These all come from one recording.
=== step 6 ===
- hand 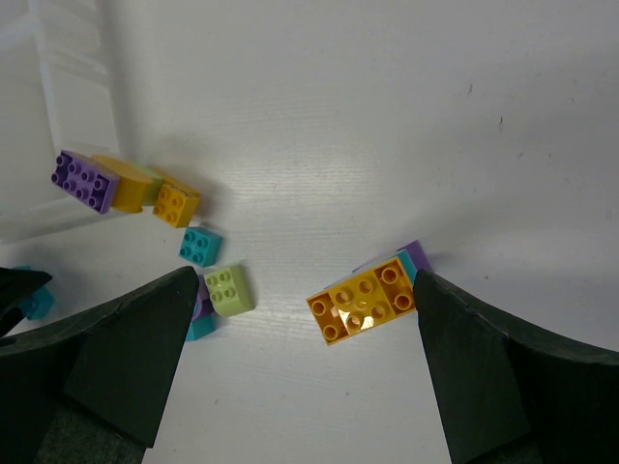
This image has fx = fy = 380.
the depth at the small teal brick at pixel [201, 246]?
36.8 cm

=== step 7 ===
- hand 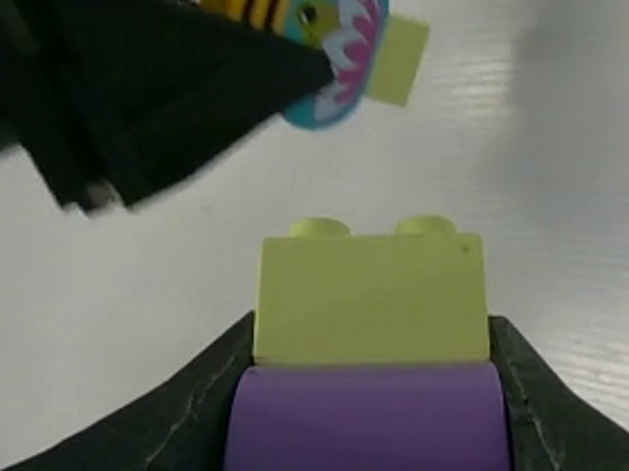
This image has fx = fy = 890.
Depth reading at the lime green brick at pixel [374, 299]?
12.9 cm

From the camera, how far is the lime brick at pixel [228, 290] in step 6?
36.1 cm

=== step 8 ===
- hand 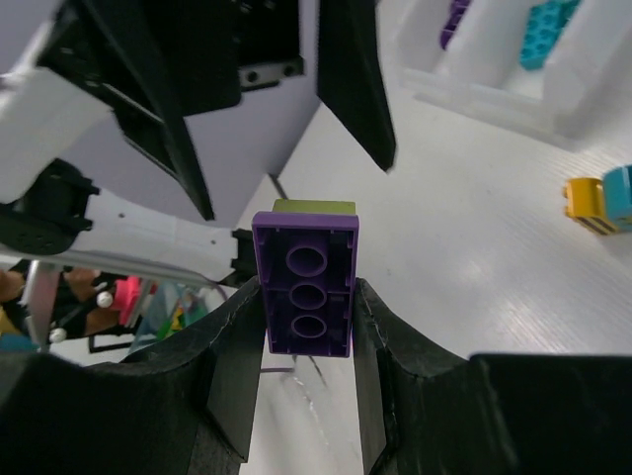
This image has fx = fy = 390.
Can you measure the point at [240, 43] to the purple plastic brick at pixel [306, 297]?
13.3 cm

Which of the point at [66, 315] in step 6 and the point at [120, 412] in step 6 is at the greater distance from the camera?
The point at [66, 315] in step 6

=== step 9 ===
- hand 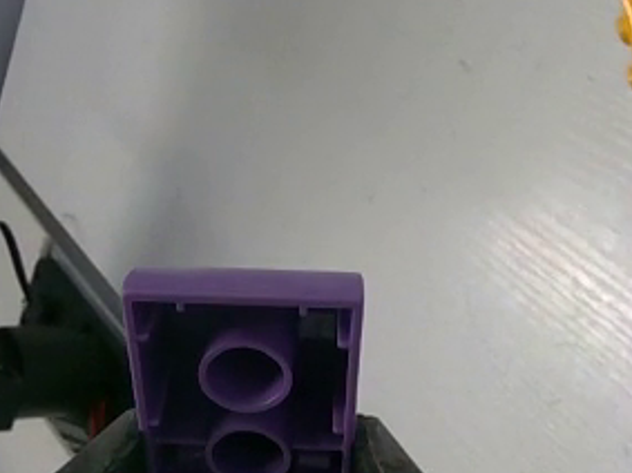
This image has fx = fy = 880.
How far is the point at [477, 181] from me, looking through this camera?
38.2 cm

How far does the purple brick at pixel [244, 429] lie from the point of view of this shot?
12.2 cm

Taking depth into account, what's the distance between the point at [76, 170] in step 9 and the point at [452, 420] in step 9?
36.7 cm

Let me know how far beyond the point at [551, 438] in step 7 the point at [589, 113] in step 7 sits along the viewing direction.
24.8 cm

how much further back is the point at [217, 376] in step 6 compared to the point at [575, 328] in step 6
11.1 cm

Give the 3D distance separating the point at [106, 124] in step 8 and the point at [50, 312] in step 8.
50.7 cm

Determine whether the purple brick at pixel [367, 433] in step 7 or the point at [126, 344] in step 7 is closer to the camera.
The purple brick at pixel [367, 433] in step 7

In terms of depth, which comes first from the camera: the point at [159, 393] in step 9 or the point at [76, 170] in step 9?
The point at [159, 393] in step 9

